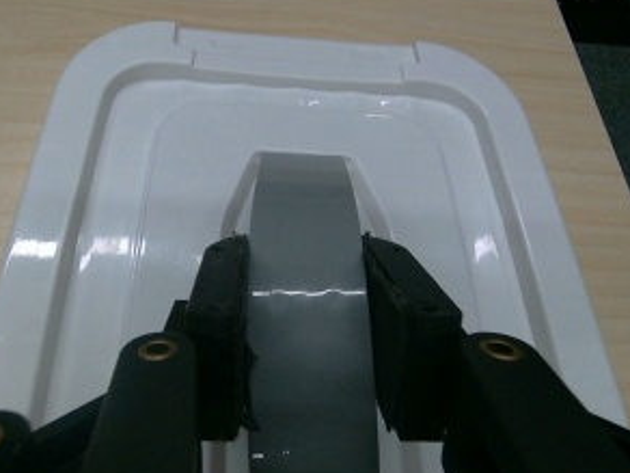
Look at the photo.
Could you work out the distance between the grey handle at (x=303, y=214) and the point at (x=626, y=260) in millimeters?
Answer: 127 mm
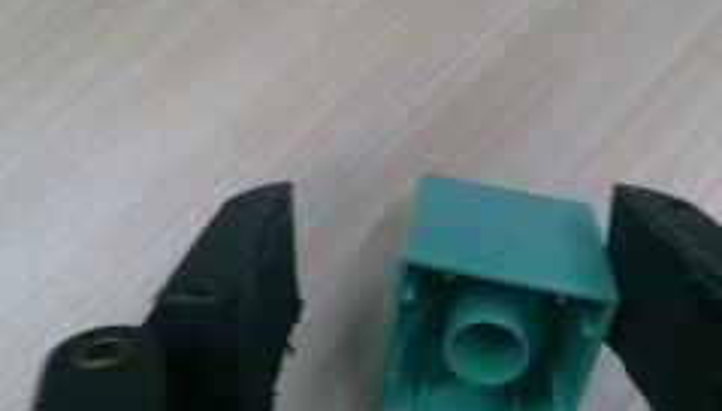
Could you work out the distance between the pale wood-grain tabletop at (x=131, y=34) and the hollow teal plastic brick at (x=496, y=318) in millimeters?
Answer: 105 mm
